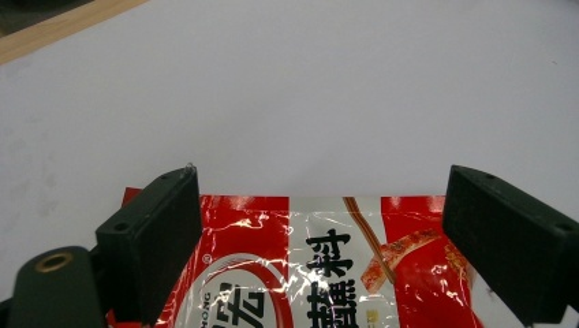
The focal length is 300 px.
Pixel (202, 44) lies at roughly 11.4 inches from the camera.
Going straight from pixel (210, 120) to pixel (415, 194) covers 6.5 inches.
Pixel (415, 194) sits 8.0 inches from the camera.
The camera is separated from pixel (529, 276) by 2.7 inches.
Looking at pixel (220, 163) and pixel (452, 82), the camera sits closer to pixel (220, 163).
